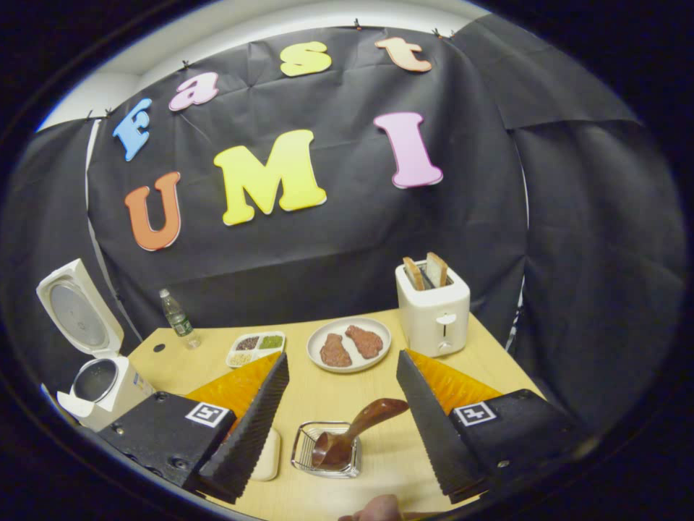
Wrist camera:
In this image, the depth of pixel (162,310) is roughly 737 millimetres.
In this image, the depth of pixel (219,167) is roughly 666 millimetres.
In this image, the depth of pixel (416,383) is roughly 102 millimetres.
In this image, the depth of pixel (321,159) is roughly 681 millimetres.
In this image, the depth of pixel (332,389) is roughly 392 millimetres.
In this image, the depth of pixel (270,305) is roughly 765 millimetres.
